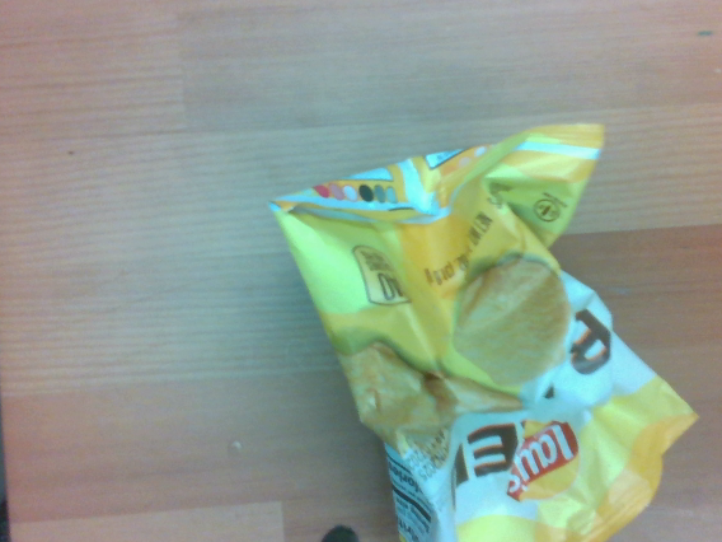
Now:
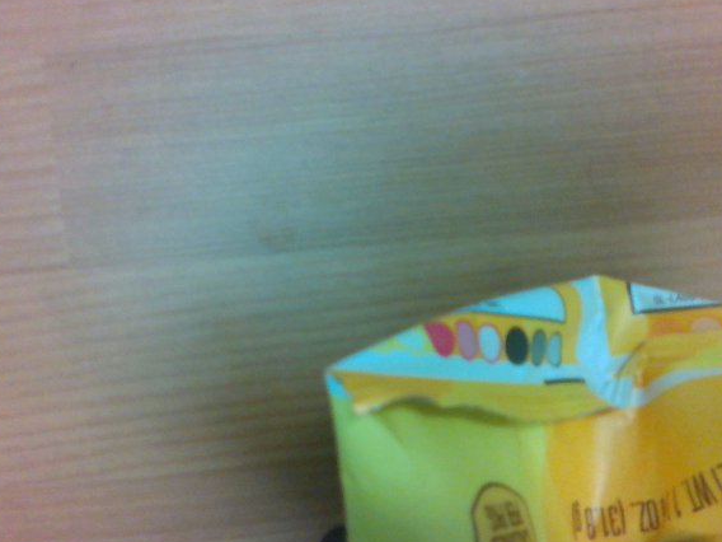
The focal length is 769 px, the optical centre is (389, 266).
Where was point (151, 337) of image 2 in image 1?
[232, 174]
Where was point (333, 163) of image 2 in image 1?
[339, 76]
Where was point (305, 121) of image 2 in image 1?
[324, 52]
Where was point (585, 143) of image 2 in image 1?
[483, 69]
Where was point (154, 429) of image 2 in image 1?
[232, 228]
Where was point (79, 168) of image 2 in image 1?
[196, 76]
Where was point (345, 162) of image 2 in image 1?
[346, 76]
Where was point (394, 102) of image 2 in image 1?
[374, 43]
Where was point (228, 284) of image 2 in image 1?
[277, 144]
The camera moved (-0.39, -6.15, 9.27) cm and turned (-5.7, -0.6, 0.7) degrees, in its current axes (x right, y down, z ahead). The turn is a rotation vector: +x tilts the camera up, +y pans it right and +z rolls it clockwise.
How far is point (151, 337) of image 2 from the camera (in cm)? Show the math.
Match in image 1: (232, 174)
Lens distortion: small
Without the rotation = (232, 174) rotated by (5.7, 0.6, -0.7) degrees = (236, 97)
Disparity in y = 97 - 337 = -240 px
Pixels from centre = 97 - 266 = -169 px
Depth = (focal length × move down - pixels from centre × move ahead) / disparity = (769 × (-6.15) - (-169) × 9.27) / (-240) = (-4729.35 - (-1566.63)) / (-240) = -3162.72 / (-240) = 13.2 cm
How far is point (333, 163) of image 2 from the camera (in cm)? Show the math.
Match in image 1: (339, 76)
Lens distortion: small
Without the rotation = (339, 76) rotated by (5.7, 0.6, -0.7) degrees = (343, -7)
Disparity in y = -7 - 163 = -170 px
Pixels from centre = -7 - 266 = -273 px
Depth = (focal length × move down - pixels from centre × move ahead) / disparity = (769 × (-6.15) - (-273) × 9.27) / (-170) = (-4729.35 - (-2530.71)) / (-170) = -2198.64 / (-170) = 12.9 cm
